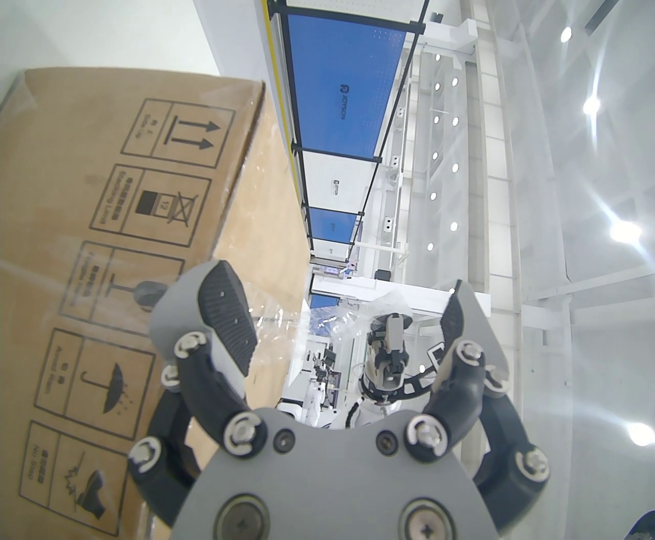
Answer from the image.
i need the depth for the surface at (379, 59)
1.94 metres
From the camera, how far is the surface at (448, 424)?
0.06 metres
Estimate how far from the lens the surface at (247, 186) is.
0.12 metres
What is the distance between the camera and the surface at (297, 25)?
1.80 metres
